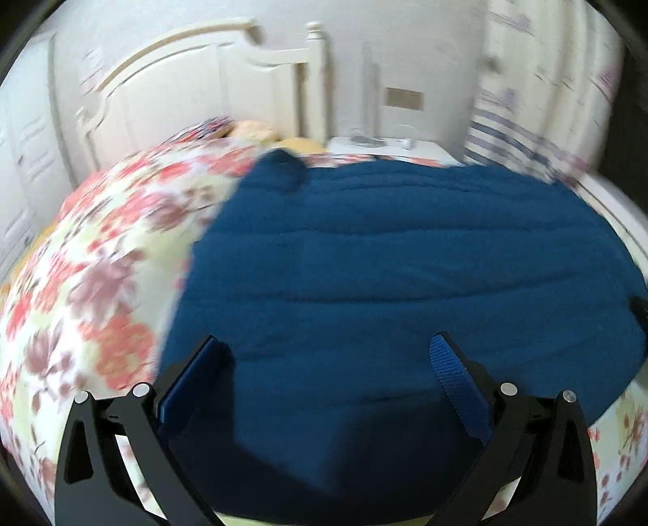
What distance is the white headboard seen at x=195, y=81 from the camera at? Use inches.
That's 32 inches.
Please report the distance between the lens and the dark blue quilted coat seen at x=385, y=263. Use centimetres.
It's 13 centimetres away.
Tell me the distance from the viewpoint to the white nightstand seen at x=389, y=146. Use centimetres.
It's roughly 92 centimetres from the lens.
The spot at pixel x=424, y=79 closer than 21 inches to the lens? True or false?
false
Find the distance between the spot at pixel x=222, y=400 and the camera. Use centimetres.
It's 9 centimetres away.
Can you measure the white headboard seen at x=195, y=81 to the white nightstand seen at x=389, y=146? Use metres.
I get 0.95 metres.
